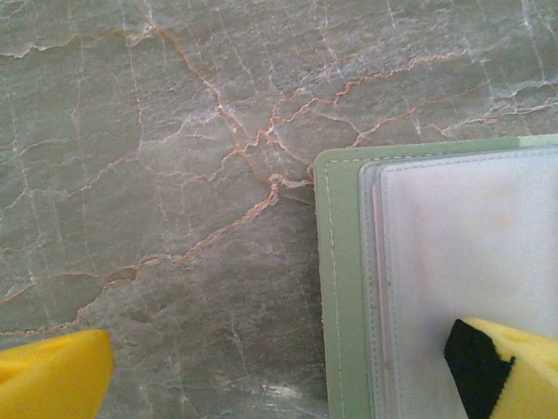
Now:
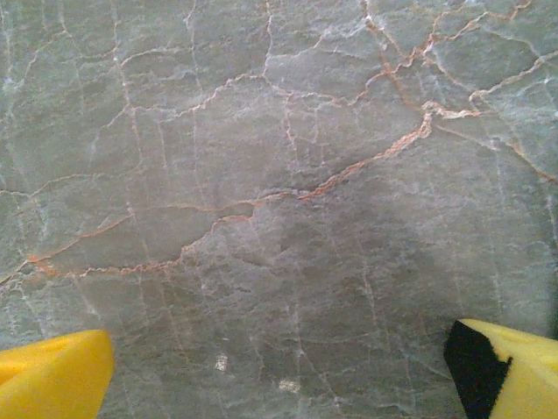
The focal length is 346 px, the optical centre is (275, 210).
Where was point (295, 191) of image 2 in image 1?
[169, 256]
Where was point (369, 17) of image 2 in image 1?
[220, 106]
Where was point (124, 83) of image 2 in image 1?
[23, 170]
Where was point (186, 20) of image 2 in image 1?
[72, 115]
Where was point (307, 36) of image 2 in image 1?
[171, 124]
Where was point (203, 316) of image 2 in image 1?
hidden
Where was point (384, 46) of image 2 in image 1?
[234, 130]
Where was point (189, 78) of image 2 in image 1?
[77, 163]
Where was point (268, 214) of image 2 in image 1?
[148, 277]
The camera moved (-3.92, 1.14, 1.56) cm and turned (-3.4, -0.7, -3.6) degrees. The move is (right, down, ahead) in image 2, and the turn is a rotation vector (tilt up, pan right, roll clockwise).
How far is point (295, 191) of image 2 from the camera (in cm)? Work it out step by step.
In image 1: (169, 256)
Lens distortion: small
Without the rotation = (169, 256) rotated by (3.4, 0.7, 3.6) degrees = (172, 229)
Parallax in x = 172 − 295 = -123 px
Pixels from centre = 172 − 275 = -103 px
Depth = (focal length × move right − pixels from centre × move ahead) ÷ parallax = (346 × (-3.92) − (-103) × 1.56) ÷ (-123) = (-1356.32 − (-160.68)) ÷ (-123) = -1195.64 ÷ (-123) = 9.7 cm
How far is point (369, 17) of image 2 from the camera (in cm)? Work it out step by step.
In image 1: (220, 106)
Lens distortion: small
Without the rotation = (220, 106) rotated by (3.4, 0.7, 3.6) degrees = (231, 80)
Parallax in x = 231 − 369 = -138 px
Pixels from centre = 231 − 275 = -44 px
Depth = (focal length × move right − pixels from centre × move ahead) ÷ parallax = (346 × (-3.92) − (-44) × 1.56) ÷ (-138) = (-1356.32 − (-68.64)) ÷ (-138) = -1287.68 ÷ (-138) = 9.3 cm
